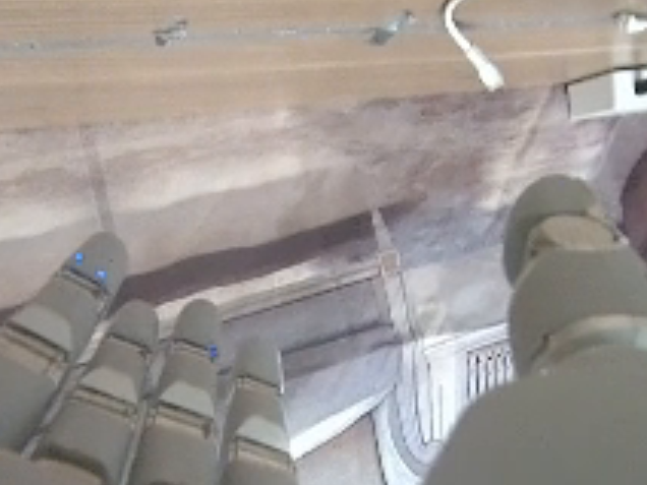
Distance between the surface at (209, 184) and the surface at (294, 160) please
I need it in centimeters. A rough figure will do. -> 11
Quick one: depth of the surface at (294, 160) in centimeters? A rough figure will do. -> 78
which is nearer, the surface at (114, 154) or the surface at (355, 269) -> surface at (114, 154)
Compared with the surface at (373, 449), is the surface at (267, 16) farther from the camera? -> no
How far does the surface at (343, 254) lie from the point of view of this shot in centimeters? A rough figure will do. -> 78
